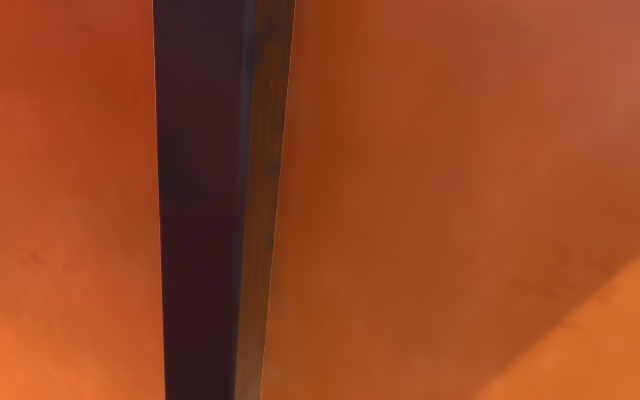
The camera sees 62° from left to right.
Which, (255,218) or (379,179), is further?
(379,179)

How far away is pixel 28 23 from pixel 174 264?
162mm

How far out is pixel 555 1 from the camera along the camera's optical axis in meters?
0.18

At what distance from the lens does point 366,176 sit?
23.5 centimetres

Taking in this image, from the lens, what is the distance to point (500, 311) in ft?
0.79

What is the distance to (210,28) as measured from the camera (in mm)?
145

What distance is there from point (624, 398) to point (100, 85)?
0.28 metres

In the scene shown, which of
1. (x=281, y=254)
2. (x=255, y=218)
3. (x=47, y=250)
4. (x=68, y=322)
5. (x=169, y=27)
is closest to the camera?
(x=169, y=27)

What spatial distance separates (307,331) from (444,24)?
0.554 feet

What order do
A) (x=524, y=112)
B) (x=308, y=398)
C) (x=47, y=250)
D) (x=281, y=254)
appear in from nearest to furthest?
(x=524, y=112) < (x=281, y=254) < (x=308, y=398) < (x=47, y=250)

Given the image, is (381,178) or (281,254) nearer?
(381,178)

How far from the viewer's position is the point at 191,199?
173 millimetres

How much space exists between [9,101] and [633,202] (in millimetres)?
303

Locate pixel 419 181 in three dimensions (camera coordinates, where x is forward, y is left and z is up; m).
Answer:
(0.228, -0.042, 0.008)

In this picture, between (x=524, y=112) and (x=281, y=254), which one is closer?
(x=524, y=112)

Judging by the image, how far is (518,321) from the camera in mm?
239

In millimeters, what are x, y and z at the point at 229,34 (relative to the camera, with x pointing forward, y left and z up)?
(144, 24, 44)

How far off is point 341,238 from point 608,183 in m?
0.11

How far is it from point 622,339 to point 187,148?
0.19 m

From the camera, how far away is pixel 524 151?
0.680 ft

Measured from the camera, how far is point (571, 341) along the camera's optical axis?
23.4 centimetres

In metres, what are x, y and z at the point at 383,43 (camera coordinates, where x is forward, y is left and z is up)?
(0.209, -0.025, 0.061)

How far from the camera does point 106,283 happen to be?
32.6 centimetres
